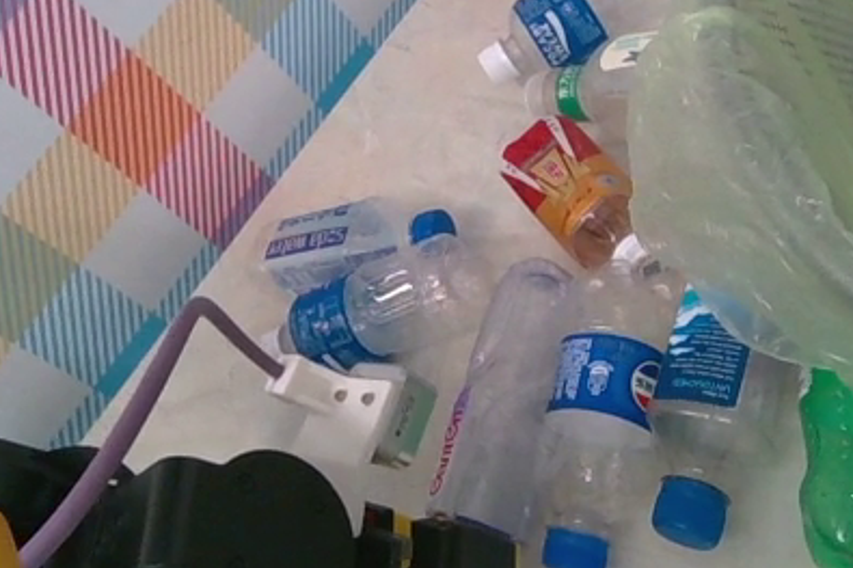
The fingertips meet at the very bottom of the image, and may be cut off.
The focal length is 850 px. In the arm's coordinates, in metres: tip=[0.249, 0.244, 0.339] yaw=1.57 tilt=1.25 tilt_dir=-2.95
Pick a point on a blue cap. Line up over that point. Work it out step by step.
Blue cap: pixel (689, 506)
Spot straight below the gripper: below the image
Offset right in the image ≈ -0.038 m
Offset up in the image ≈ 0.127 m
Image right, in the arm's axes = (cos(yaw), sin(yaw)) = (cos(1.57), sin(1.57)) = (0.001, 1.000)
Image up, in the arm's axes = (-sin(yaw), cos(yaw)) = (-1.000, 0.001)
Move = offset right · image right + offset up · image up = -0.038 · (0.001, 1.000) + 0.127 · (-1.000, 0.001) = (-0.127, -0.038) m
Goal = tip + move = (0.249, 0.244) + (-0.127, -0.038) = (0.122, 0.206) m
Distance to move = √((-0.127)² + (-0.038)²) = 0.133 m
Lined up before the move (within 0.02 m)? 0.133 ≥ 0.02, so no
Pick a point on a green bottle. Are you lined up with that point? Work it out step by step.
Green bottle: pixel (849, 448)
Spot straight below the gripper: below the image
Offset right in the image ≈ 0.033 m
Offset up in the image ≈ 0.130 m
Image right, in the arm's axes = (cos(yaw), sin(yaw)) = (cos(1.57), sin(1.57)) = (0.001, 1.000)
Image up, in the arm's axes = (-sin(yaw), cos(yaw)) = (-1.000, 0.001)
Move = offset right · image right + offset up · image up = 0.033 · (0.001, 1.000) + 0.130 · (-1.000, 0.001) = (-0.130, 0.033) m
Goal = tip + move = (0.249, 0.244) + (-0.130, 0.033) = (0.119, 0.277) m
Distance to move = √((-0.130)² + 0.033²) = 0.134 m
Lined up (within 0.02 m)? 0.134 ≥ 0.02, so no
